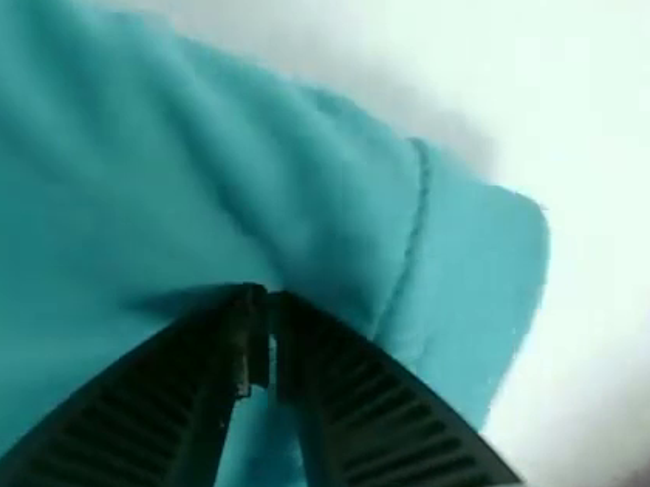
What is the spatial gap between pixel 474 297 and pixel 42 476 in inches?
3.18

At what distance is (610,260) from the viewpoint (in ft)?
0.452

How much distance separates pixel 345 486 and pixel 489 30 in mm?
78

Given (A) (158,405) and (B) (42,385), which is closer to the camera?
(A) (158,405)

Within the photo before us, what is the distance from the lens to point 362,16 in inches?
4.58

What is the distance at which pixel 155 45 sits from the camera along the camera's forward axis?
0.113 m

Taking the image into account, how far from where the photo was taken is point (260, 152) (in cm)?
12.1

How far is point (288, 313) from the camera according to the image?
12.7cm

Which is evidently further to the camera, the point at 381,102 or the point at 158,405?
the point at 381,102

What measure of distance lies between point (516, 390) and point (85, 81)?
0.100 m

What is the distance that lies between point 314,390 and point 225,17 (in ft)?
0.202

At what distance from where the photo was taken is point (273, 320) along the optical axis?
12.8cm

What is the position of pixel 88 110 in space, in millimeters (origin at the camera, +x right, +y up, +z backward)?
(-40, 23, -117)

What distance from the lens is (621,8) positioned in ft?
0.398

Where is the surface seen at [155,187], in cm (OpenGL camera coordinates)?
(-3.0, 1.0, -12.3)

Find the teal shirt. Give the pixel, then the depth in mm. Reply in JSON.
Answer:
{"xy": [31, 149], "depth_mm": 118}

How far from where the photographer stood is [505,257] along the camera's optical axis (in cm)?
13.2
